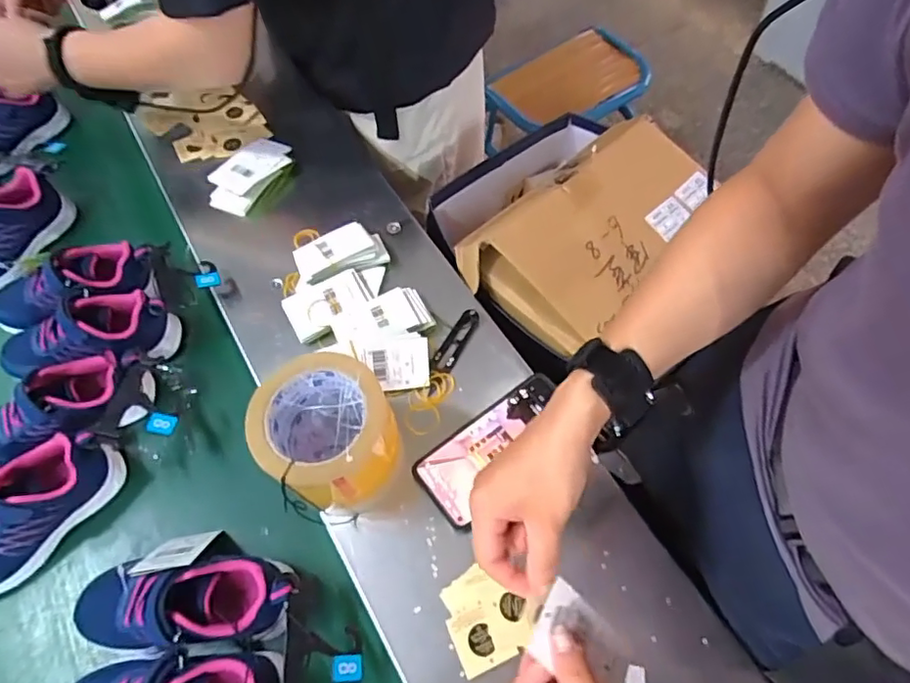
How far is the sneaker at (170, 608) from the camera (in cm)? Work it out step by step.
Opposite edges: (73, 610), (294, 590)
Real size across the view ~ 18.3 cm
Size in the image = sqrt((294 - 73)**2 + (610 - 590)**2) = 222 px
Focal length ~ 570 px
Depth = focal length * real size / size in the image = 570 * 18.3 / 222 = 47.0 cm
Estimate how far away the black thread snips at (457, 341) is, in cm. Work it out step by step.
Opposite edges: (474, 309), (432, 372)
Real size across the view ~ 7.7 cm
Size in the image = sqrt((474 - 432)**2 + (372 - 309)**2) = 76 px
Depth = focal length * real size / size in the image = 570 * 7.7 / 76 = 57.8 cm
